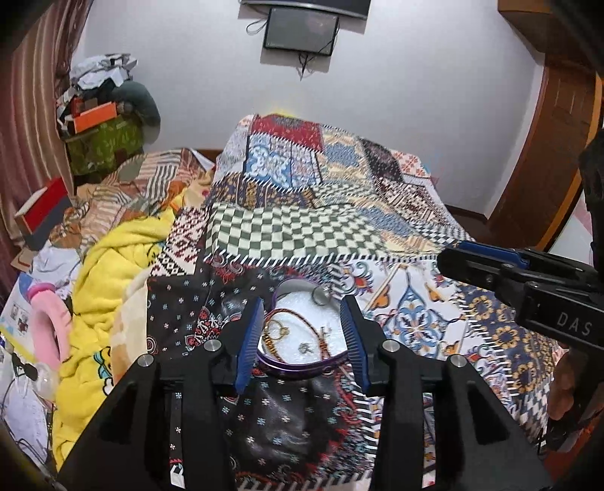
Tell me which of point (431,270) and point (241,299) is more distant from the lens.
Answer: Point (431,270)
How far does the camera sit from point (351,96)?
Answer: About 124.1 cm
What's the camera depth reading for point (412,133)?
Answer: About 140.0 cm
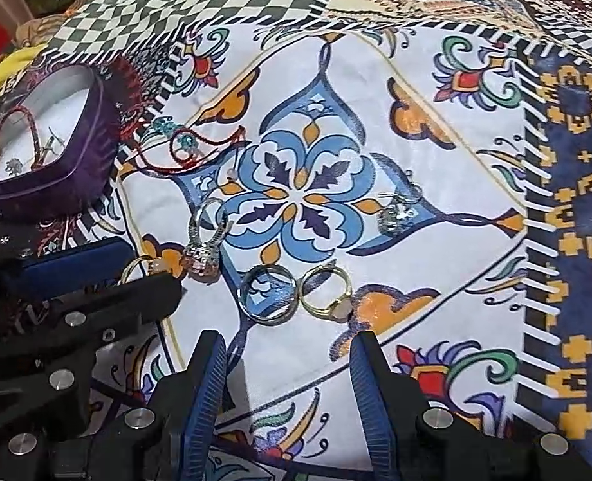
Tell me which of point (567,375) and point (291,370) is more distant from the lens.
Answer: Point (291,370)
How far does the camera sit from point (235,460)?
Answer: About 11.2 cm
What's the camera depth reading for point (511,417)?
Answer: About 8.2 cm
